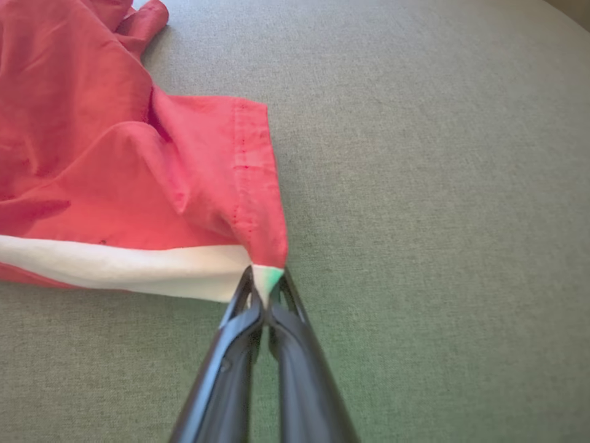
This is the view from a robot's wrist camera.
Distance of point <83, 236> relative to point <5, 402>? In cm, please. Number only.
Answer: 9.5
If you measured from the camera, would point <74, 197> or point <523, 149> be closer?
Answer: point <74, 197>
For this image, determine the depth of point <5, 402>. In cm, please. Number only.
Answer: 12.9
